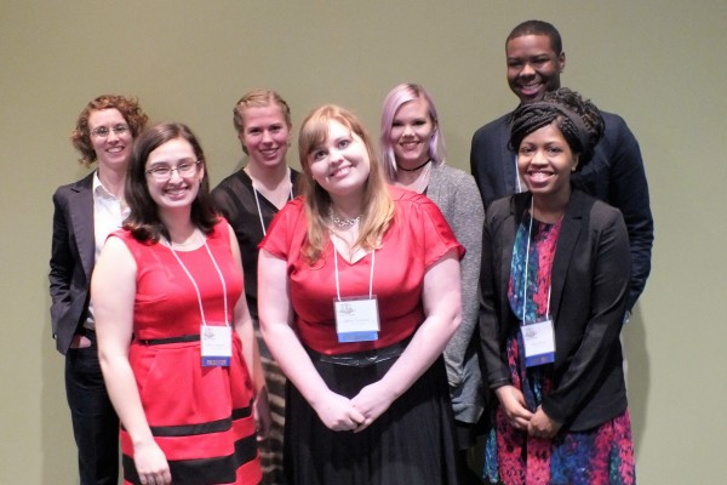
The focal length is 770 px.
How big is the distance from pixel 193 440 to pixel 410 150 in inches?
44.7

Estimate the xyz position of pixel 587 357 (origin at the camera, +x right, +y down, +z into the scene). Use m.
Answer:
(0.58, 0.30, 2.02)

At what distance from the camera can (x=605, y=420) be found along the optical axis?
2047 mm

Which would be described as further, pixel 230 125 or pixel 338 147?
pixel 230 125

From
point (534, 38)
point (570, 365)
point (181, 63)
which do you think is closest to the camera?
point (570, 365)

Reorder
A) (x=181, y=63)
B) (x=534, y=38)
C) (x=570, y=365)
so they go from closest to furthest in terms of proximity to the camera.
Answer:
1. (x=570, y=365)
2. (x=534, y=38)
3. (x=181, y=63)

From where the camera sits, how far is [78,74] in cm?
316

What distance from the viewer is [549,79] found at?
99.4 inches

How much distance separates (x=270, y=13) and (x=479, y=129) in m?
0.97

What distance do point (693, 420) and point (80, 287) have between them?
2434mm

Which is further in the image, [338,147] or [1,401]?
[1,401]

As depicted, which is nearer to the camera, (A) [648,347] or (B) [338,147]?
(B) [338,147]

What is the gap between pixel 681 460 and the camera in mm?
3156

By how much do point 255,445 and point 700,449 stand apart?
6.37 ft

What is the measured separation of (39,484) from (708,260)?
2.98 m

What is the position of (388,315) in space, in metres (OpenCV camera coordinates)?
(0.07, 0.20, 2.08)

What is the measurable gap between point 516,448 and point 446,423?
0.68ft

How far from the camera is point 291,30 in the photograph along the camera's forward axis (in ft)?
10.1

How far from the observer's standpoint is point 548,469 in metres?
2.07

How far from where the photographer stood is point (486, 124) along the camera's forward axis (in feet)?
9.47

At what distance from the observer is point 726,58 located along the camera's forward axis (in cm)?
297

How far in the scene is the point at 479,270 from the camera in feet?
7.81

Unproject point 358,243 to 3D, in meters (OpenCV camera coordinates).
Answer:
(-0.01, 0.00, 2.07)
